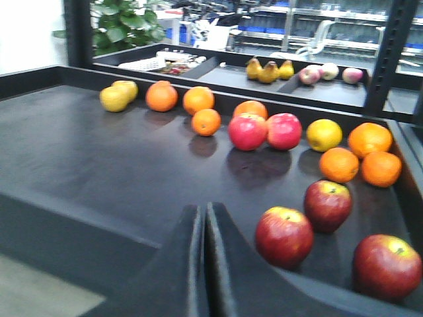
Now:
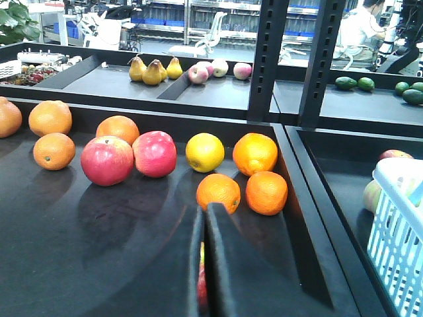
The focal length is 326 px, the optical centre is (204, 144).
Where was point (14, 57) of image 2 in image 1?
[154, 55]
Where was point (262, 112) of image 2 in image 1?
[377, 109]
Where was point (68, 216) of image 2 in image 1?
[222, 164]
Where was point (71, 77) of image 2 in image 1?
[200, 73]
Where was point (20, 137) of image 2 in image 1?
[174, 112]
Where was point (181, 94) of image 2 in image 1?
[293, 92]
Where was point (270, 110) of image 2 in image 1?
[384, 109]
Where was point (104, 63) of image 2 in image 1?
[223, 63]
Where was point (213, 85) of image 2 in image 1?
[322, 87]
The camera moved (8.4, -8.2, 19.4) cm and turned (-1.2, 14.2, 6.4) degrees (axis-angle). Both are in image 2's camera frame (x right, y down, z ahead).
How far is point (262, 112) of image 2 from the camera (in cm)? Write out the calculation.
Same point in image 1: (377, 109)
Lens distortion: small
Corrected for the turn = (377, 109) rotated by (1.2, -14.2, -6.4) degrees = (280, 92)
Disparity in y = 92 - 112 = -20 px
Pixels from centre = 92 - 144 = -52 px
Depth = (focal length * move down - pixels from centre * move ahead) / disparity = (326 * (-8.2) - (-52) * 19.4) / (-20) = (-2673.2 - (-1008.8)) / (-20) = -1664.4 / (-20) = 83.2 cm
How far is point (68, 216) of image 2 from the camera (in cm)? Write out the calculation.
Same point in image 1: (222, 164)
Lens distortion: small
Corrected for the turn = (222, 164) rotated by (1.2, -14.2, -6.4) degrees = (142, 160)
Disparity in x = 142 - 68 = 74 px
Pixels from centre = 142 - 204 = -62 px
Depth = (focal length * move right - pixels from centre * move ahead) / disparity = (326 * 8.4 - (-62) * 19.4) / 74 = (2738.4 - (-1202.8)) / 74 = 3941.2 / 74 = 53.3 cm
